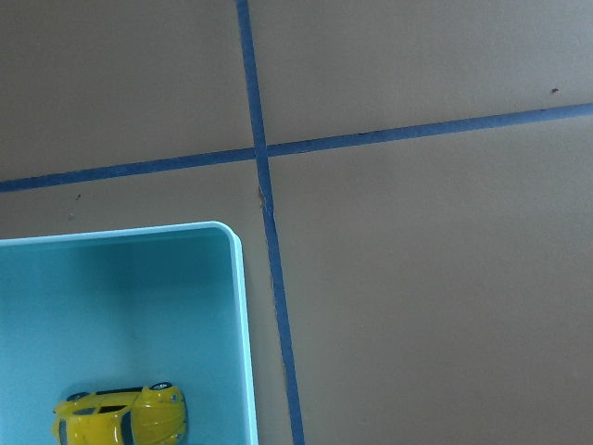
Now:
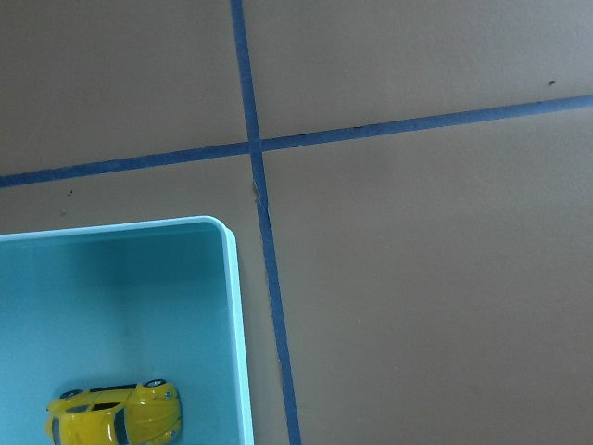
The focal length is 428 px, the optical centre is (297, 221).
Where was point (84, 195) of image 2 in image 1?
[92, 199]
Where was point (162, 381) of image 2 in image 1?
[168, 384]
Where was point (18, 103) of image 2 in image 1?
[27, 108]
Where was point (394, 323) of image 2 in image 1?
[398, 327]
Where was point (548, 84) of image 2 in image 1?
[552, 92]
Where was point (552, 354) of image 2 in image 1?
[555, 359]
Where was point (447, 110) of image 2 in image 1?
[451, 117]
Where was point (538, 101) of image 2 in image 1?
[541, 109]
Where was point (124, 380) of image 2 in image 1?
[130, 383]
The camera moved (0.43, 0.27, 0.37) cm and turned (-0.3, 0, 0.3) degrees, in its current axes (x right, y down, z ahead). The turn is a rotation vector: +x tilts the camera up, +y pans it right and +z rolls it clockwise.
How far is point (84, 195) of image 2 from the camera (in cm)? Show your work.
Match in image 1: (92, 199)
Lens distortion: small
With the camera's turn undone = (92, 199) rotated by (0.3, 0, -0.3) degrees = (92, 198)
Disparity in x = 92 − 84 = 8 px, too small to triangulate
Estimated depth ≈ 36.5 cm
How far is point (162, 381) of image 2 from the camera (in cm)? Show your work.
Match in image 1: (168, 384)
Lens distortion: small
With the camera's turn undone = (168, 384) rotated by (0.3, 0, -0.3) degrees = (169, 382)
Disparity in x = 169 − 162 = 7 px, too small to triangulate
Estimated depth ≈ 36.2 cm
